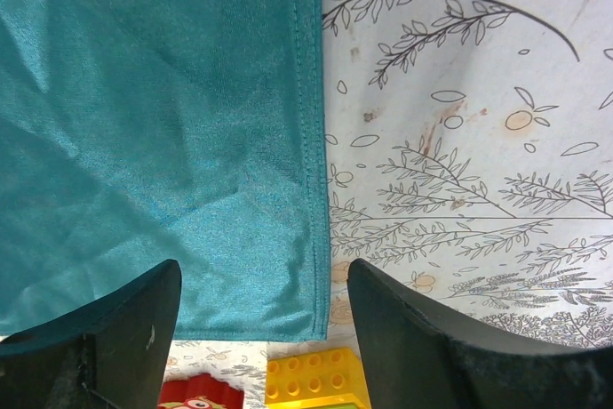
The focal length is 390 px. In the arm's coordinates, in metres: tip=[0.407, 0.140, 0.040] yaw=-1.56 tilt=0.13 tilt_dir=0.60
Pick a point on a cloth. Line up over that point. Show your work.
Cloth: pixel (103, 124)
Spot straight below the gripper: (269, 205)
Offset right in the image: about -0.065 m
Offset up in the image: about 0.041 m
Image right, in the arm's axes = (cos(yaw), sin(yaw)) = (cos(-1.56), sin(-1.56)) = (0.011, -1.000)
Image up, in the arm's axes = (-sin(yaw), cos(yaw)) = (1.000, 0.011)
Move = offset right * image right + offset up * image up = -0.065 * (0.011, -1.000) + 0.041 * (1.000, 0.011) = (0.040, 0.065) m
New position = tip + move = (0.407, 0.140) + (0.040, 0.065) = (0.447, 0.205) m
Distance to move = sqrt(0.040^2 + 0.065^2) = 0.076 m
Lined up before moving (within 0.02 m)? 0.076 >= 0.02, so no
